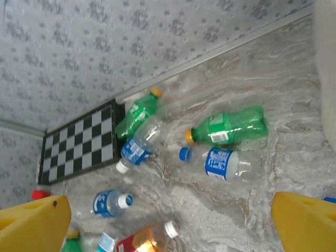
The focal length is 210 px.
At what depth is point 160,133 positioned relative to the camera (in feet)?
1.565

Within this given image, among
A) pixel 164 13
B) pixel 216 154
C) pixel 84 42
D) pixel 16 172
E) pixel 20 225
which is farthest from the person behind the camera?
pixel 16 172

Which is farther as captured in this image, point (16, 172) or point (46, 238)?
point (16, 172)

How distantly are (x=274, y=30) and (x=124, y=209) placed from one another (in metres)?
0.550

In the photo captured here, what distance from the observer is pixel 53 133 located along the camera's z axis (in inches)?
28.27

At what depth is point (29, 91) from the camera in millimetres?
628

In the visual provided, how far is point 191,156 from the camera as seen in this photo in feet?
1.383

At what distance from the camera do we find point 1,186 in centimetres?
70.3

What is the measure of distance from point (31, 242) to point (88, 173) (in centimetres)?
59.7

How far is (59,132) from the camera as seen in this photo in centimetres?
69.7

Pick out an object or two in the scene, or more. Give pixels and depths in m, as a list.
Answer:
- orange cap (189, 136): 0.432 m

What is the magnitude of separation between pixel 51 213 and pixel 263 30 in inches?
21.22

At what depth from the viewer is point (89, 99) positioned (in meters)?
0.695

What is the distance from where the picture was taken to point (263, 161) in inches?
15.04

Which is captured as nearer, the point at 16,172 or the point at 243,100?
the point at 243,100

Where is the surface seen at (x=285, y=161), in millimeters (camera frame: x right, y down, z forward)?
(209, 63, 363)

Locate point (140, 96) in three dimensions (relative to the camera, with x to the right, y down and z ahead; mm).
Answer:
(-85, -87, 609)

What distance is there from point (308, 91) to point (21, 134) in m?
0.951
